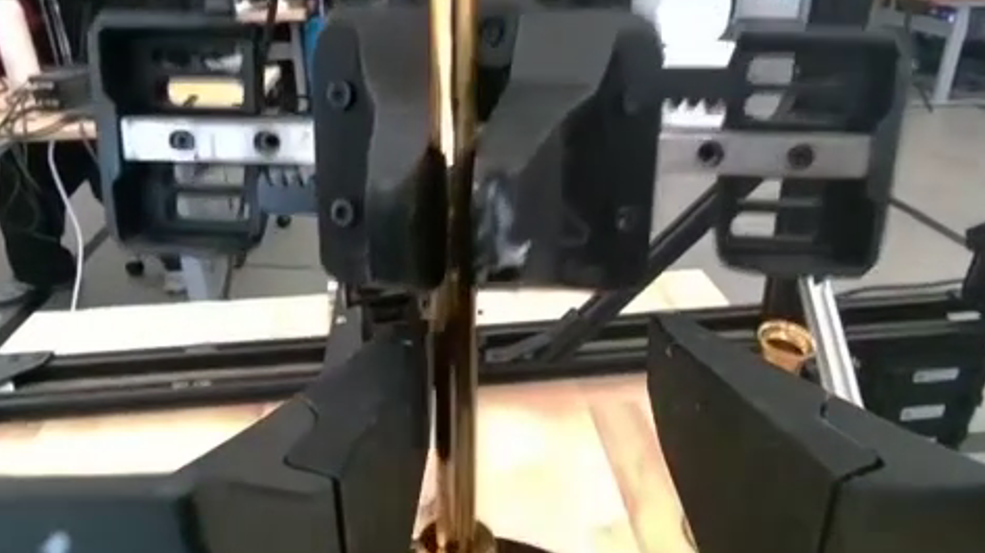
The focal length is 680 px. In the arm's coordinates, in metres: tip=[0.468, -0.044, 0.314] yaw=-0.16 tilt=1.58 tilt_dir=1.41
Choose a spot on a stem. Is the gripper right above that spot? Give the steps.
Stem: at (445, 161)
Spot straight below the gripper: (545, 347)
Gap right in the picture ≈ -0.015 m
Gap up in the picture ≈ 0.006 m
Picture right, in the arm's axes = (cos(yaw), sin(yaw)) = (cos(-0.16), sin(-0.16)) = (0.987, -0.159)
Picture up, in the arm's axes = (-sin(yaw), cos(yaw)) = (0.159, 0.987)
Move = gap right · picture right + gap up · picture up = -0.015 · (0.987, -0.159) + 0.006 · (0.159, 0.987) = (-0.014, 0.008) m
New position = tip + move = (0.468, -0.044) + (-0.014, 0.008) = (0.454, -0.036) m
Distance to move = √((-0.014)² + 0.008²) = 0.016 m
Lined up (within 0.02 m)? 0.016 < 0.02, so yes
